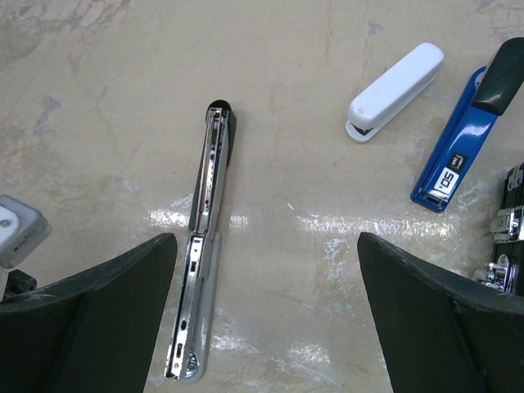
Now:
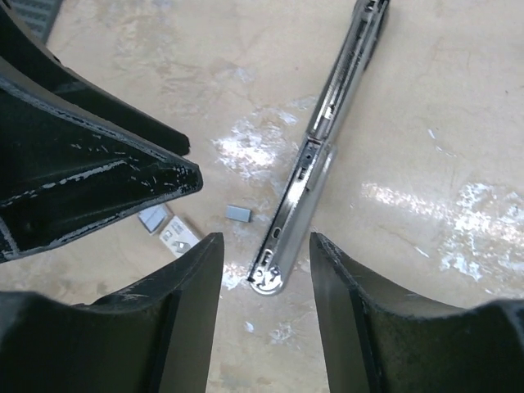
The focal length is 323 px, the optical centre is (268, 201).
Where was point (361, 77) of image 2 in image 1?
[226, 171]
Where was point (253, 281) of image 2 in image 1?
[173, 375]
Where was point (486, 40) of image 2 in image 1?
[311, 126]
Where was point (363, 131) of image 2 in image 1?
[239, 215]
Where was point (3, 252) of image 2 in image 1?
moved
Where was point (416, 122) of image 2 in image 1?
[277, 199]
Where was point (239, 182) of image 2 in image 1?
hidden
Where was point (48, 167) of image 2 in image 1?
moved
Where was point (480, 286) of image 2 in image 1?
[357, 323]
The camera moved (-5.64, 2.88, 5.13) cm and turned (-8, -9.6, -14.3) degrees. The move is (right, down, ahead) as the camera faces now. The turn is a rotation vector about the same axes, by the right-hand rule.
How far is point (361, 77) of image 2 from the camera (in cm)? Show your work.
Same point in image 1: (226, 171)
Lens distortion: small
Without the rotation = (226, 171) rotated by (8, 9.6, 14.3) degrees = (294, 122)
Disparity in x = 294 - 361 = -67 px
Pixels from centre = 294 - 268 = 26 px
Depth = (focal length × move right - pixels from centre × move ahead) / disparity = (323 × (-5.64) - 26 × 5.13) / (-67) = (-1821.72 - 133.38) / (-67) = -1955.1 / (-67) = 29.2 cm
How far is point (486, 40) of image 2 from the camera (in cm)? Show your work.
Same point in image 1: (311, 126)
Lens distortion: small
Without the rotation = (311, 126) rotated by (8, 9.6, 14.3) degrees = (395, 94)
Disparity in x = 395 - 486 = -91 px
Pixels from centre = 395 - 268 = 127 px
Depth = (focal length × move right - pixels from centre × move ahead) / disparity = (323 × (-5.64) - 127 × 5.13) / (-91) = (-1821.72 - 651.51) / (-91) = -2473.23 / (-91) = 27.2 cm
